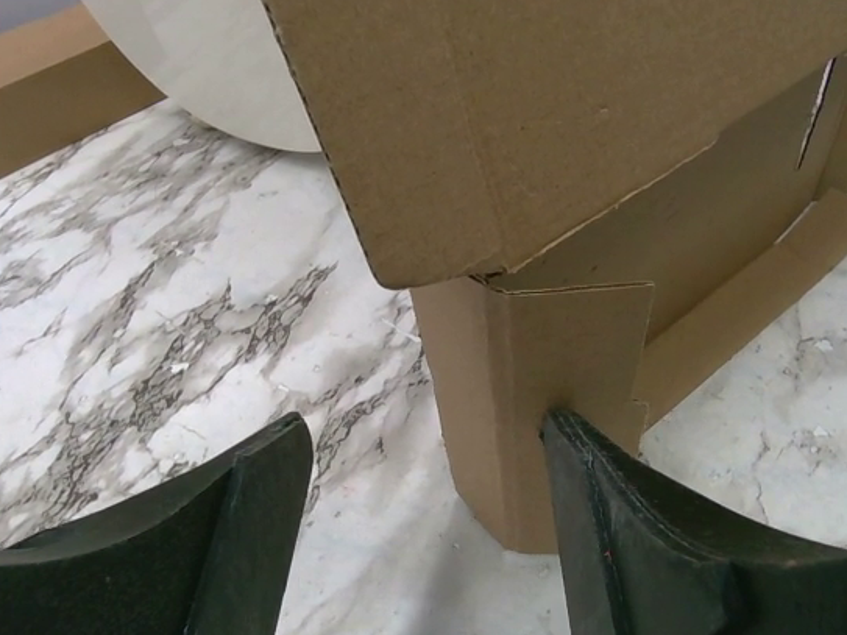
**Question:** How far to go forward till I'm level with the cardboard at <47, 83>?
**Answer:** 31.8 cm

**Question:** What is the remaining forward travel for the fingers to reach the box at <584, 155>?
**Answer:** 1.7 cm

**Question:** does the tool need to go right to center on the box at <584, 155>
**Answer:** Yes

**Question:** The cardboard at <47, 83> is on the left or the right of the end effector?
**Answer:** Left

